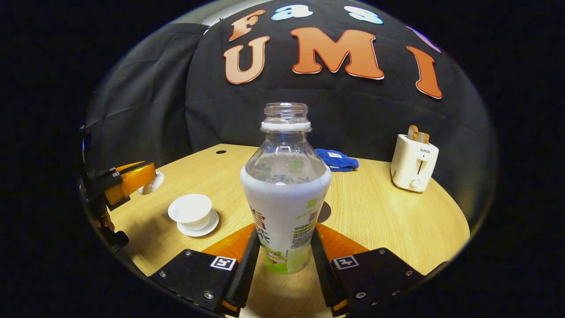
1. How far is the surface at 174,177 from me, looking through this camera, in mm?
It's roughly 432 millimeters from the lens.
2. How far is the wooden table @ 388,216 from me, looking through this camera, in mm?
It's roughly 241 millimeters from the lens.
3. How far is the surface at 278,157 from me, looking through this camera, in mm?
It's roughly 82 millimeters from the lens.
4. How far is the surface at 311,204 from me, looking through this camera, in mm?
It's roughly 80 millimeters from the lens.
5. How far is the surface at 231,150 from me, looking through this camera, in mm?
It's roughly 743 millimeters from the lens.
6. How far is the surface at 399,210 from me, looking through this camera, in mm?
It's roughly 251 millimeters from the lens.
